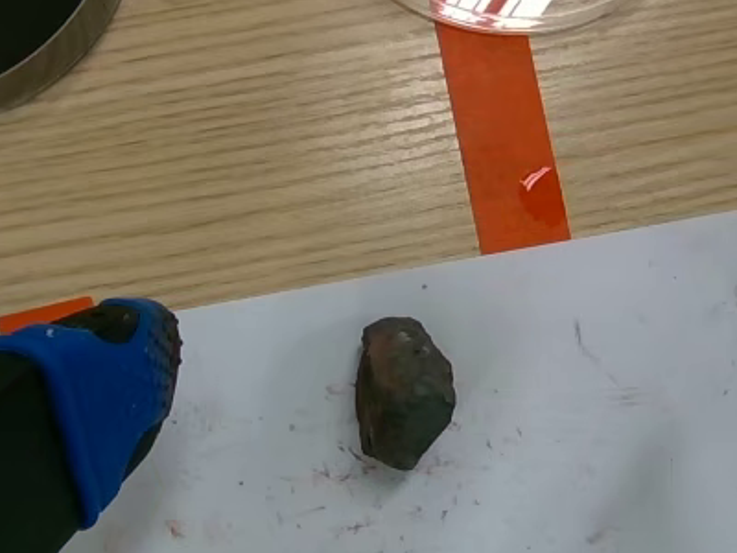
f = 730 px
Prompt: Range to the point at [457, 461] in millimetres? No need to be exact. Leave out the unit.
Response: 147

Prompt: Range to the point at [150, 207] in millimetres? No need to be exact. Leave out the unit.
Response: 152

Prompt: Range to the point at [583, 61] in millimetres? No need to be exact. Leave out the unit.
Response: 161

Prompt: Range to the point at [461, 11] in millimetres? No need to be exact. Leave out the unit.
Response: 161

Prompt: Range to the point at [299, 356] in millimetres? No need to be exact. Leave out the unit.
Response: 149

